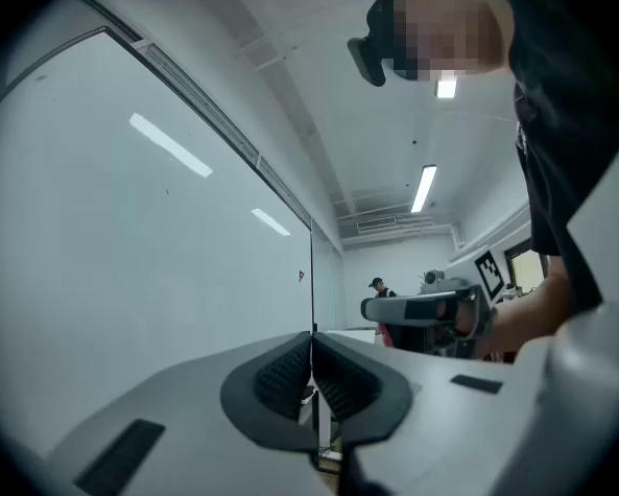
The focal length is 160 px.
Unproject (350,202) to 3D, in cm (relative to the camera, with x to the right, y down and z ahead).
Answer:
(91.6, -104.3, 343.1)

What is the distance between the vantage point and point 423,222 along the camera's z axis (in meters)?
3.440

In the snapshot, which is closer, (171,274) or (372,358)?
(372,358)

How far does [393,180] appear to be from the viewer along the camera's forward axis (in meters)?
2.837

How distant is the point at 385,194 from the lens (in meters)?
3.260

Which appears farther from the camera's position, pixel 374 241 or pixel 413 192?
pixel 374 241

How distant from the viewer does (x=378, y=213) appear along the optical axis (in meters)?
3.807

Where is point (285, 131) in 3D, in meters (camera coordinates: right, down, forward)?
(-0.297, -1.448, 1.695)

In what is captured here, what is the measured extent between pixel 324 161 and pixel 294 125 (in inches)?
31.32

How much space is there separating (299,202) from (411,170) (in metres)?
2.400

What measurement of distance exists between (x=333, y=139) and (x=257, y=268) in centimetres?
240.2

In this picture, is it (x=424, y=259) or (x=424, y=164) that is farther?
(x=424, y=259)

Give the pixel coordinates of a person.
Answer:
(380,287)

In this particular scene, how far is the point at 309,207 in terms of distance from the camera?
2.157m

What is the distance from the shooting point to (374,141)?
210.3cm

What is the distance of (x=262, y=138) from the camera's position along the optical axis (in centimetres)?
123.9

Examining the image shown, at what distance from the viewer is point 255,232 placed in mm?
506

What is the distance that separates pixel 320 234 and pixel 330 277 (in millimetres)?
798
